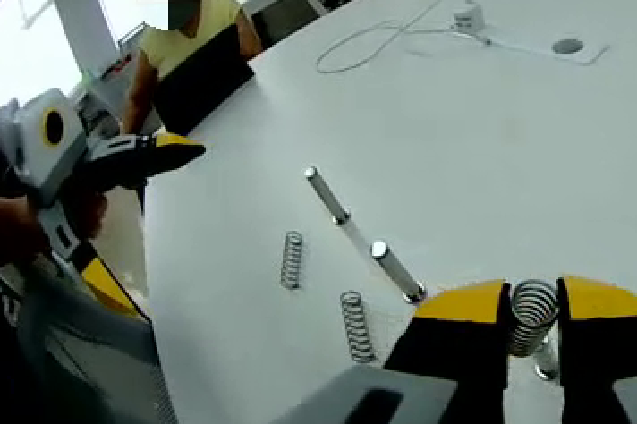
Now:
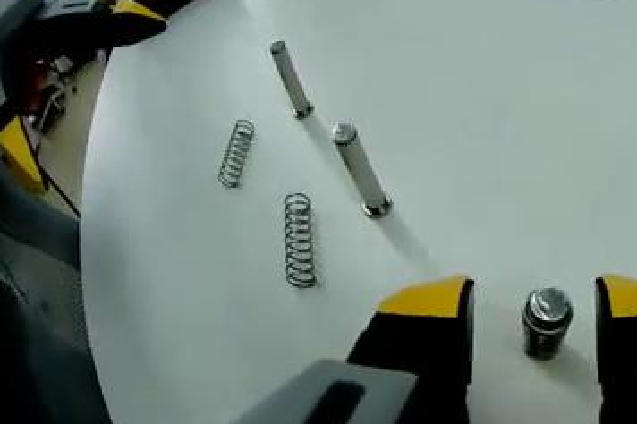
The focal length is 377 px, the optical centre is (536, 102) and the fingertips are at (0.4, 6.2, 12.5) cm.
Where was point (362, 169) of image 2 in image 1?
[398, 271]
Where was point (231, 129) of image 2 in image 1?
[283, 240]
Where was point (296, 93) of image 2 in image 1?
[333, 205]
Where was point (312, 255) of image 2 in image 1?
[368, 337]
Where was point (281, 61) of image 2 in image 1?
[316, 183]
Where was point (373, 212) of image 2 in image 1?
[412, 299]
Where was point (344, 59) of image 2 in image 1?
[368, 166]
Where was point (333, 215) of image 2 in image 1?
[381, 304]
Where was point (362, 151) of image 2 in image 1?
[395, 259]
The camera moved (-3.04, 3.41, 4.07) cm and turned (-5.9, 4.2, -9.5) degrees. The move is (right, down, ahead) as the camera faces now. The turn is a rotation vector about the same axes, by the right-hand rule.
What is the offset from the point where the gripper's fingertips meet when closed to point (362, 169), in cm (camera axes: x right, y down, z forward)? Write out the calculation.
Match in image 1: (398, 271)
Lens distortion: too large to triangulate
Depth by eye ≈ 16.0 cm
Right of the camera ≈ -8.1 cm
Down from the camera ≈ 3.1 cm
From the fingertips = (right, down, depth) − fingertips = (-8.1, 3.1, 16.0) − (0.4, 6.2, 12.5) = (-8.5, -3.1, 3.5) cm
Between the fingers? no
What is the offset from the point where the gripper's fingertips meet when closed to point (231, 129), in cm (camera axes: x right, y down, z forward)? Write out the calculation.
Match in image 1: (283, 240)
Lens distortion: too large to triangulate
Depth by eye ≈ 22.1 cm
Right of the camera ≈ -23.5 cm
Down from the camera ≈ 2.1 cm
From the fingertips = (right, down, depth) − fingertips = (-23.5, 2.1, 22.1) − (0.4, 6.2, 12.5) = (-23.9, -4.1, 9.6) cm
Between the fingers? no
